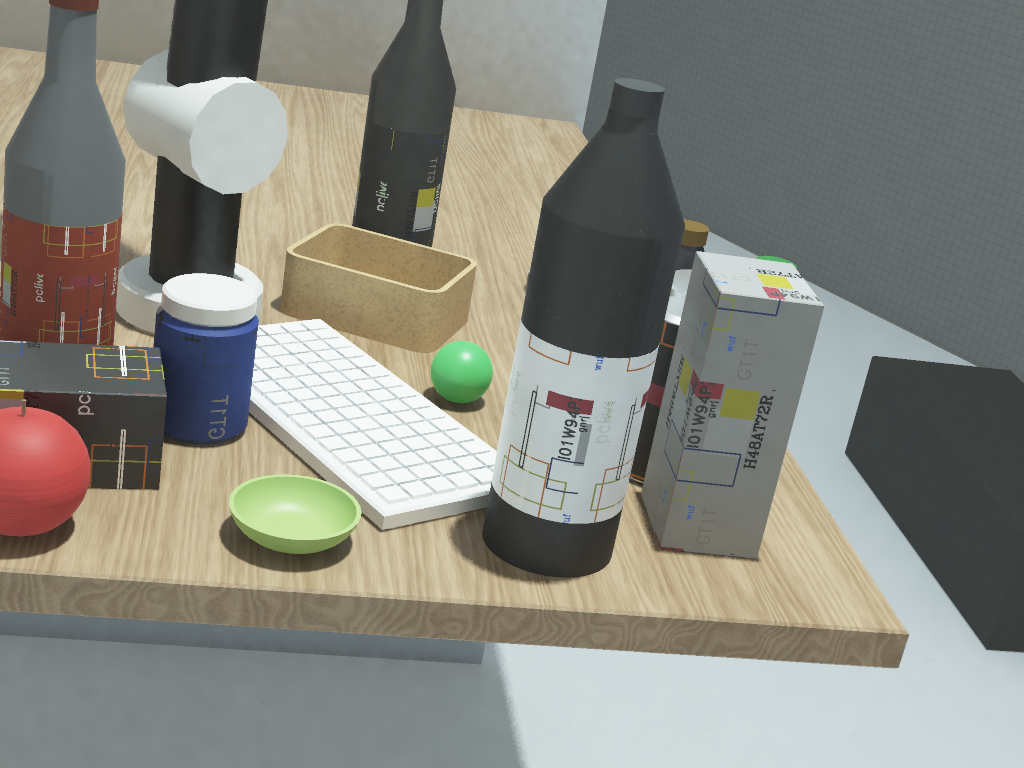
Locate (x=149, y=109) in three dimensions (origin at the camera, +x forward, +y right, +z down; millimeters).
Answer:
(1174, -280, -212)

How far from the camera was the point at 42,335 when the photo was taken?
100.7 cm

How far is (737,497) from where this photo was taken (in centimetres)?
102.0

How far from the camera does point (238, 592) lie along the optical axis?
907mm

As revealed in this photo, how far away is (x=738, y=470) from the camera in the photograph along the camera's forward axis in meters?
1.012

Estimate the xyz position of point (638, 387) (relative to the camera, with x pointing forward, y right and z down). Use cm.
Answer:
(93.8, 7.8, 0.2)

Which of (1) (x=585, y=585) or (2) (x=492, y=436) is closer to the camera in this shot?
(1) (x=585, y=585)

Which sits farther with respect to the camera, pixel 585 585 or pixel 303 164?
pixel 303 164

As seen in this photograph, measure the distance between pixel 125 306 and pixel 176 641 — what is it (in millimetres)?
1266

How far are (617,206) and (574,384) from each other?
11.3cm

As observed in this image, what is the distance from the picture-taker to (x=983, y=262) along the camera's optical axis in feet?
13.542

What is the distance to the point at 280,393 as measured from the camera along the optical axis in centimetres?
111.7

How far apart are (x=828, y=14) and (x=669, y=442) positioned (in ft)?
12.069

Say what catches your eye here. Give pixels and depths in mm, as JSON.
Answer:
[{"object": "jar", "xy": [206, 356], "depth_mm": 1026}, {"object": "bottle", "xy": [587, 346], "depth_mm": 911}]

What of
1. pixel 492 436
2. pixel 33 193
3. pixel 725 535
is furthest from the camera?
pixel 492 436

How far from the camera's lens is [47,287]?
3.260 ft

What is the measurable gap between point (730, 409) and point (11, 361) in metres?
0.464

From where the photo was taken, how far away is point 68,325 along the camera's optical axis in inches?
39.68
